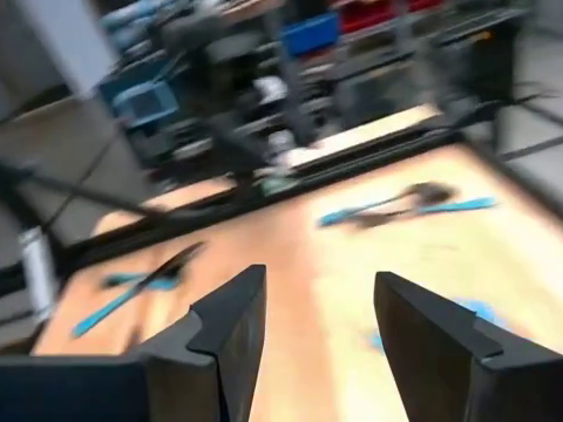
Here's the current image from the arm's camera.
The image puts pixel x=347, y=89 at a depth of 2.18 m.
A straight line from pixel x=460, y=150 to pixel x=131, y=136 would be 2.53 m long.
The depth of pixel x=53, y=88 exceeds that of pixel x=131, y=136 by 2.40 m.
